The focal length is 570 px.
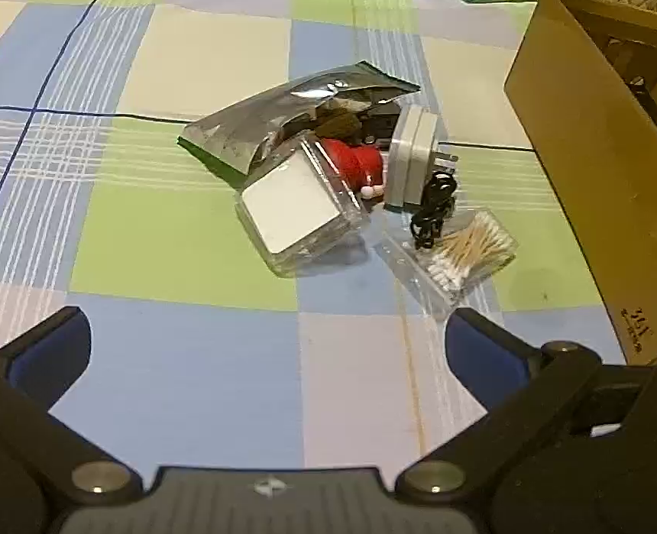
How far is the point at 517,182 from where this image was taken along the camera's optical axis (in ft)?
1.608

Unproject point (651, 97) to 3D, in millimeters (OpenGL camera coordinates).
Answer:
(368, 173, -549)

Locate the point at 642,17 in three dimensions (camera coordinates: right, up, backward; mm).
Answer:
(344, 247, -499)

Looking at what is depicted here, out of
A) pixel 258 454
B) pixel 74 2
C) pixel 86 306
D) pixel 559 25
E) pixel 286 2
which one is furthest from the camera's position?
pixel 286 2

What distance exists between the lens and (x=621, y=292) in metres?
0.401

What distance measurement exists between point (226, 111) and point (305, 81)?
68 millimetres

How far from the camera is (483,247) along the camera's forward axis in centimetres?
41.1

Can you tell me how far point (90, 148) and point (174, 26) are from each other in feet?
0.614

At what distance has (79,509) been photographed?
0.184 ft

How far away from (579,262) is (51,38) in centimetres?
52.8

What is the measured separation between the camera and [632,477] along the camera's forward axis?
0.200 feet

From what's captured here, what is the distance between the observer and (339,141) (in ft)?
1.360

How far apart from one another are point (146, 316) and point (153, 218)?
0.262 feet

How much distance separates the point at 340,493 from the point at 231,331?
296 millimetres

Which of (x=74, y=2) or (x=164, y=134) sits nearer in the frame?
(x=164, y=134)

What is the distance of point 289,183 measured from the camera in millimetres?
383

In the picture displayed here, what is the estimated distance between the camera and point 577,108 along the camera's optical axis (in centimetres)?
44.1

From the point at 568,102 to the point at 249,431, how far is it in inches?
14.70

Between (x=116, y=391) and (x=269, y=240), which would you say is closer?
(x=116, y=391)

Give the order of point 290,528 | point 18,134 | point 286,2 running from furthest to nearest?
point 286,2
point 18,134
point 290,528

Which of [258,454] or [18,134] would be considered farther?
[18,134]

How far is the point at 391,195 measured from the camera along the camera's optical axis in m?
0.427

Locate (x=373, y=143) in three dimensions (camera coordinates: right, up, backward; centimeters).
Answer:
(3.8, 10.2, -46.5)
